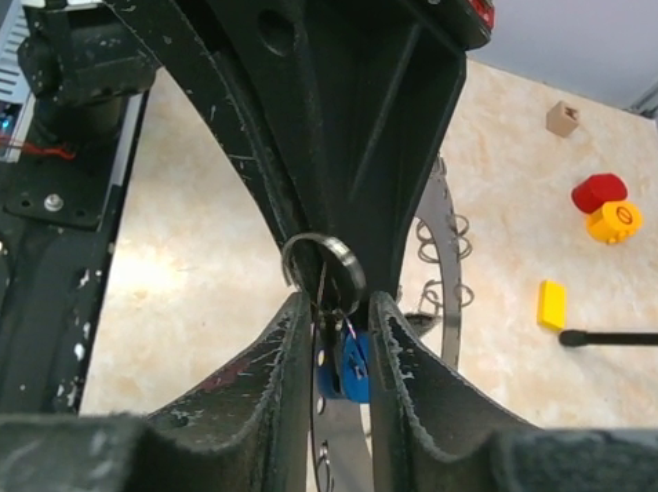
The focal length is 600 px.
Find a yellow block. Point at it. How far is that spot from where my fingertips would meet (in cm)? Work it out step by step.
Where the fingertips would meet: at (341, 309), depth ≈ 14.9 cm
Yellow block: at (553, 298), depth ≈ 62.6 cm
Ahead = object depth - fingertip depth = 62.6 - 14.9 = 47.7 cm
Right of the fingertips ≈ 21.0 cm
Down from the fingertips ≈ 5.4 cm
Distance = √(ahead² + right² + down²) = √(47.7² + 21.0² + 5.4²) = 52.4 cm
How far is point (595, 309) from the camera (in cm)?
65.7
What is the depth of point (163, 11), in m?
0.124
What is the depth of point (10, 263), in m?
0.436
